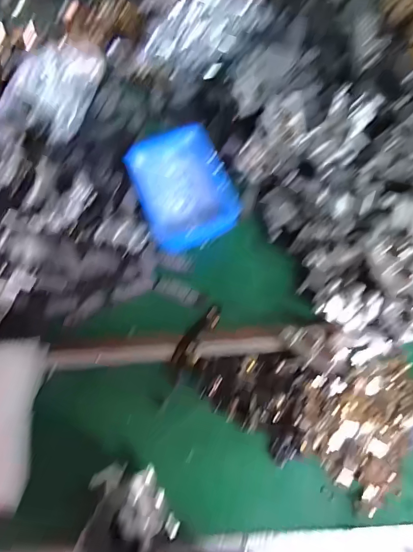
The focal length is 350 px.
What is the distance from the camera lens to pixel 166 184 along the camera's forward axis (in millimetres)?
642

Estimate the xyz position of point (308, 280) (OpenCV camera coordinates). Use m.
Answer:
(0.170, 0.007, 0.580)

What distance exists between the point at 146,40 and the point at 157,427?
0.813 m

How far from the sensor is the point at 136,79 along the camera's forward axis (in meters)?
0.783

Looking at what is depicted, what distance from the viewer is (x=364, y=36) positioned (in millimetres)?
603

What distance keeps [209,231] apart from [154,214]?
0.101 meters

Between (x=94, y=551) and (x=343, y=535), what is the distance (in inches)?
43.11

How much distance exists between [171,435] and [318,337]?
0.866ft

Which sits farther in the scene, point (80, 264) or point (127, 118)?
point (127, 118)

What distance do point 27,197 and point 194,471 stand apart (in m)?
0.498

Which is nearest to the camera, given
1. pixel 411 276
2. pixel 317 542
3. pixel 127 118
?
pixel 411 276

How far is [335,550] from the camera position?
1.125m

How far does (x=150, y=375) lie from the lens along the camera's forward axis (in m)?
0.551

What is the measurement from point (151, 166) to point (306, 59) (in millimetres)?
368

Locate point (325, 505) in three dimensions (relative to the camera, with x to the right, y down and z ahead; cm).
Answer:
(16.7, 31.9, 47.4)

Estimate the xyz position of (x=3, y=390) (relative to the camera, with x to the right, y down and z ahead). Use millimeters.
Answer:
(-299, 168, 526)

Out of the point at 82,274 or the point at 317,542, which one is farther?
the point at 317,542

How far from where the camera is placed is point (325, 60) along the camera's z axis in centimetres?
66.5

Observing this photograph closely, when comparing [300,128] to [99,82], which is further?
[99,82]

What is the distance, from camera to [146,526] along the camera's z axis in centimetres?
43.8

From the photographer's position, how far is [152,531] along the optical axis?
442mm

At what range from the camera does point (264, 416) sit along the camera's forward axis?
19.80 inches

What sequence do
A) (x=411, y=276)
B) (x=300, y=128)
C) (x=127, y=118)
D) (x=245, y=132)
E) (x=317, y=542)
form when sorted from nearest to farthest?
1. (x=411, y=276)
2. (x=300, y=128)
3. (x=245, y=132)
4. (x=127, y=118)
5. (x=317, y=542)
